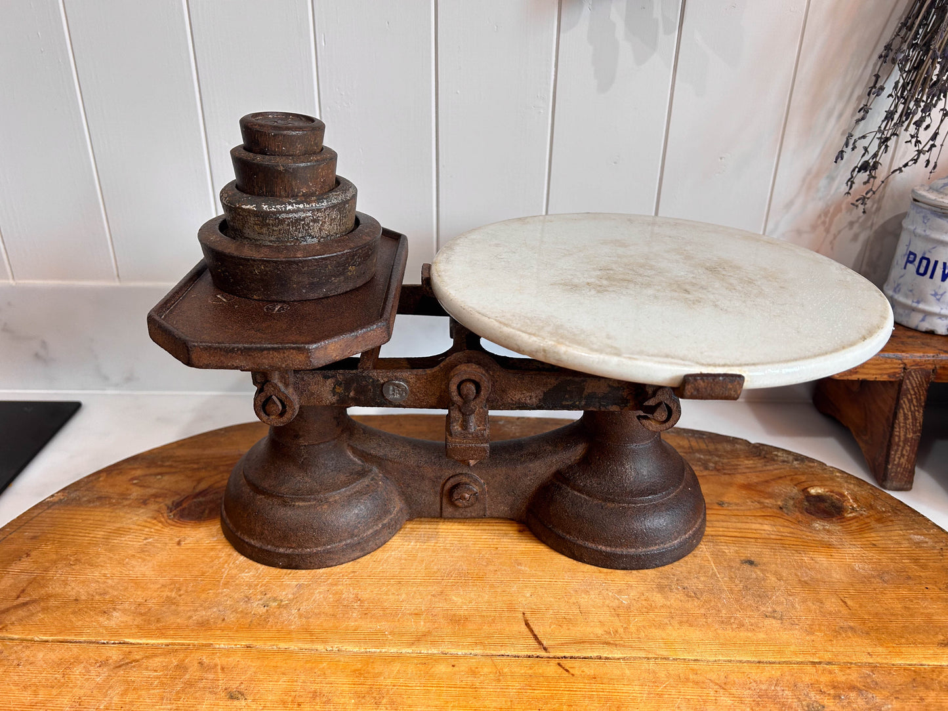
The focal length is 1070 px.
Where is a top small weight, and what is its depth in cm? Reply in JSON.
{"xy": [281, 134], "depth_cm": 62.6}
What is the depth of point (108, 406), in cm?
94.5
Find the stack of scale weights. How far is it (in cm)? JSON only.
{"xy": [288, 216], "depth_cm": 63.4}
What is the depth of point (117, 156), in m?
0.864
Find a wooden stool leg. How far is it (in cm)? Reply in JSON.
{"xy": [881, 420], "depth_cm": 84.0}
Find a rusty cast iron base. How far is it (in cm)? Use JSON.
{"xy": [411, 478], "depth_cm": 71.4}
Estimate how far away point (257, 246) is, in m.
0.640
